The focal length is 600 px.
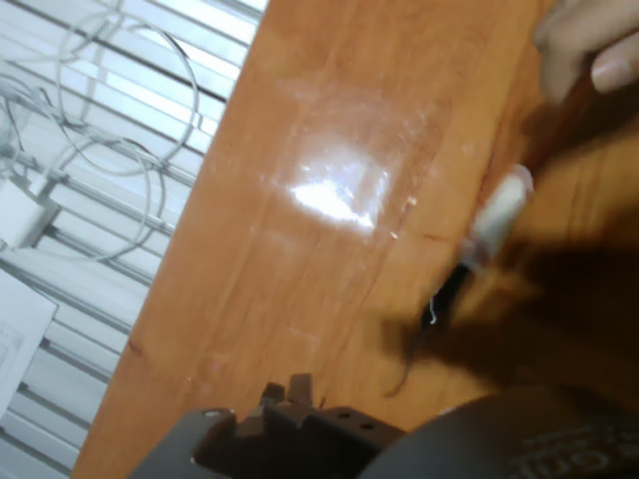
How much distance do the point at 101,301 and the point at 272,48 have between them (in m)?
0.251

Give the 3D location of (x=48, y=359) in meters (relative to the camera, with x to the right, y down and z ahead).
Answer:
(-0.232, 0.103, 0.513)

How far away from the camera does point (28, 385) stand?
0.517m

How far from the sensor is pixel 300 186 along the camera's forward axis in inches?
18.61

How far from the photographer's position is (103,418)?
505mm

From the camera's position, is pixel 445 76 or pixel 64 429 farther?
pixel 64 429

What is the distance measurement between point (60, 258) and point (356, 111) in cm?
27.6

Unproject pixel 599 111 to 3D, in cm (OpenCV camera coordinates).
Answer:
(20.3, -9.3, 44.2)

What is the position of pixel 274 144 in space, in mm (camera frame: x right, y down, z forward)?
(-35, -75, 474)

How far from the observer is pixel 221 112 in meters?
0.481

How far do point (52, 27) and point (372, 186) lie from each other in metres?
0.294

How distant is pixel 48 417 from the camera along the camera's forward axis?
0.516 meters

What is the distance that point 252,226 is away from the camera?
479mm

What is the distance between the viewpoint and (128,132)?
49.3cm

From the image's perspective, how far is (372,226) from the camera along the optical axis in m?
0.467

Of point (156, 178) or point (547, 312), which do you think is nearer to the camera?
point (547, 312)

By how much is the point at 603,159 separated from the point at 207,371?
0.345 metres

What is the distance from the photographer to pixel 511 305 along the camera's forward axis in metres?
0.456

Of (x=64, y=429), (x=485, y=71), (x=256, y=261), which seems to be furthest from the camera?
(x=64, y=429)

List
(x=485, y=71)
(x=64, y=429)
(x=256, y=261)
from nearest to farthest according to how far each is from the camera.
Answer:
1. (x=485, y=71)
2. (x=256, y=261)
3. (x=64, y=429)

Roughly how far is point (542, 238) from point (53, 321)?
1.320 feet

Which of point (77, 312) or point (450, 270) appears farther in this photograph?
point (77, 312)

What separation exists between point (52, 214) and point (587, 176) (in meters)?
0.423
